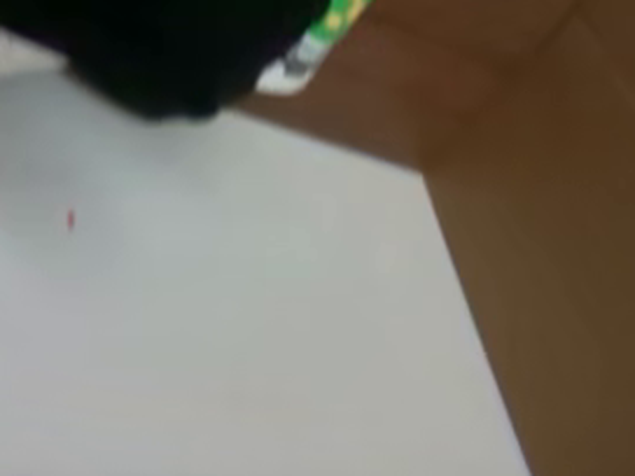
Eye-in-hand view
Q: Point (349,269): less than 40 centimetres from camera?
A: no
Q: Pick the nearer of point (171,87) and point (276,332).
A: point (171,87)
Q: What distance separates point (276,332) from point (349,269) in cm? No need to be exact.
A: about 11 centimetres
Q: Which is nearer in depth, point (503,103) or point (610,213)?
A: point (610,213)
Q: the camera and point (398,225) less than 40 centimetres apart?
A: no
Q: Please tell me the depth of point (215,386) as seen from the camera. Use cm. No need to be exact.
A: about 48 centimetres
